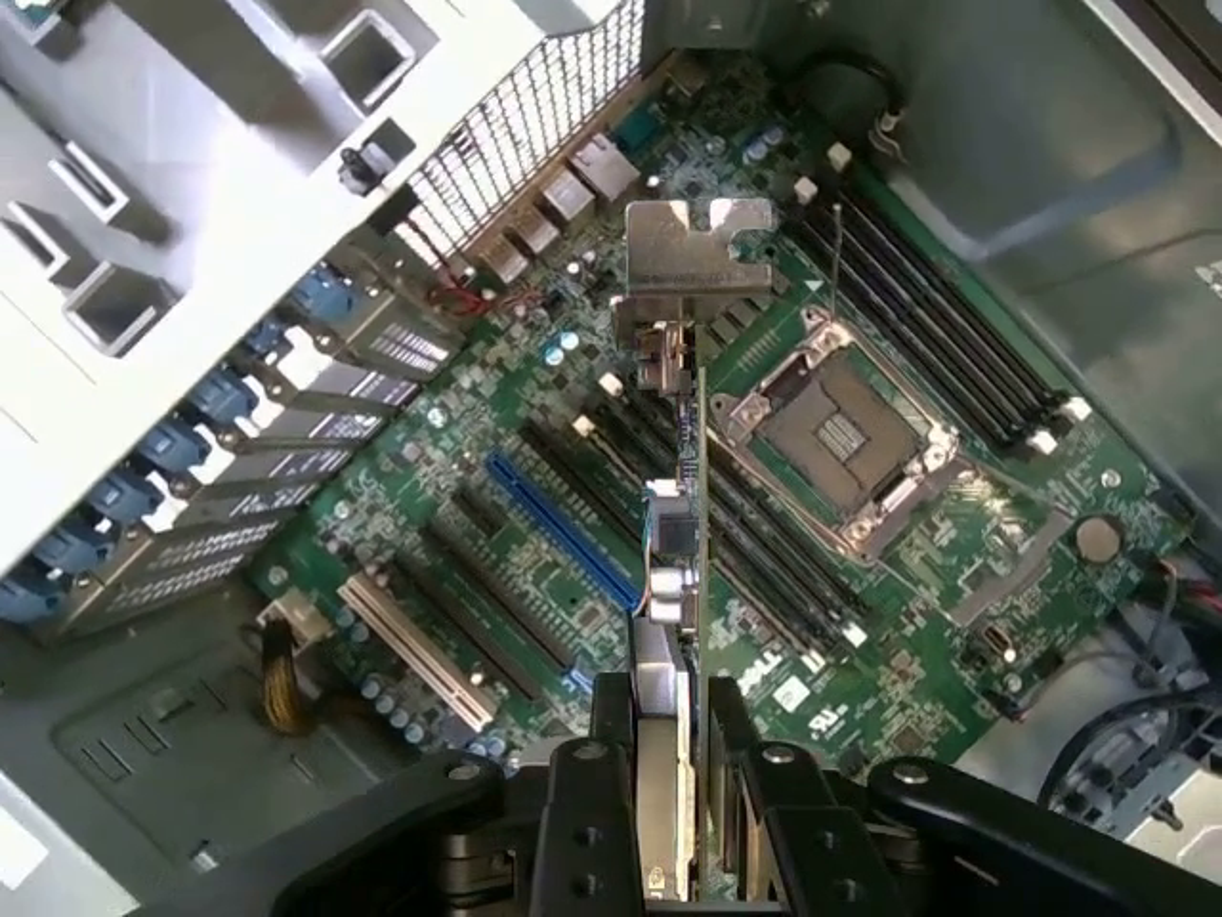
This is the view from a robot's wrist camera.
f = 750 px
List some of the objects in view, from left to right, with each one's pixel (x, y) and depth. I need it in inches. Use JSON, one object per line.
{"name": "green motherboard", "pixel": [506, 512], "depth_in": 13.0}
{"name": "black cable", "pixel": [896, 98], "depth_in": 11.1}
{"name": "black cable", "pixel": [1200, 625], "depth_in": 13.1}
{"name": "black cable", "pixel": [1203, 558], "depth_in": 13.2}
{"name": "black cable", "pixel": [1209, 694], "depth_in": 11.1}

